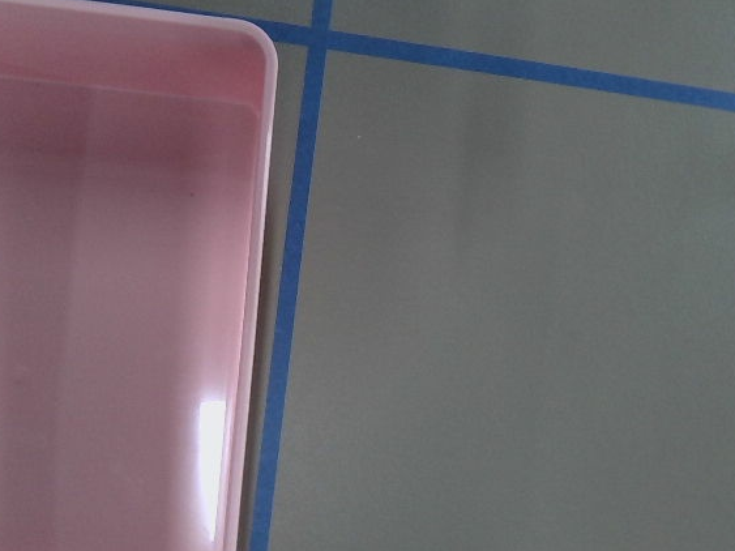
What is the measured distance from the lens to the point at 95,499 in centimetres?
31.9

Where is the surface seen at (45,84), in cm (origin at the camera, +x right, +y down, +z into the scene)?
(-16.5, -9.8, 30.3)

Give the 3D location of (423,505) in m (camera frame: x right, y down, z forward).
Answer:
(0.032, 0.130, 0.345)

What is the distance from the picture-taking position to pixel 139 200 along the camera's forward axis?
1.023 feet

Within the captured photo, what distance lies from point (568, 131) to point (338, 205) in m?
0.14

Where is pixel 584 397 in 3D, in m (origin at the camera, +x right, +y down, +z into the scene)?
(0.125, 0.070, 0.352)

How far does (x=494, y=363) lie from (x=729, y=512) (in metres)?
0.17

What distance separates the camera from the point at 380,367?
1.103ft

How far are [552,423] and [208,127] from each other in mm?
253

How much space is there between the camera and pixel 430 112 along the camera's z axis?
328 mm

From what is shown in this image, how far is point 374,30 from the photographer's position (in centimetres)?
32.1

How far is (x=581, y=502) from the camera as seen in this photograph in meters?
0.36

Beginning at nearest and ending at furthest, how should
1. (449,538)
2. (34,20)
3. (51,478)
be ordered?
(34,20) < (51,478) < (449,538)

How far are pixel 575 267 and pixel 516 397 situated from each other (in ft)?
0.27

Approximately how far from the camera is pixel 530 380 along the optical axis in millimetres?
347

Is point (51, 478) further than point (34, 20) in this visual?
Yes

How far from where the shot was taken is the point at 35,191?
305 mm

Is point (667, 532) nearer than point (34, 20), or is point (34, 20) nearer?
point (34, 20)

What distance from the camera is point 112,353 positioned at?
1.037ft

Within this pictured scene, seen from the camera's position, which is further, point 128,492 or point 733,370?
point 733,370

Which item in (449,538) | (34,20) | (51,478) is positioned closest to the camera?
(34,20)

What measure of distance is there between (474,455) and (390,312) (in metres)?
0.10

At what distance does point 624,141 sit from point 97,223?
0.957ft
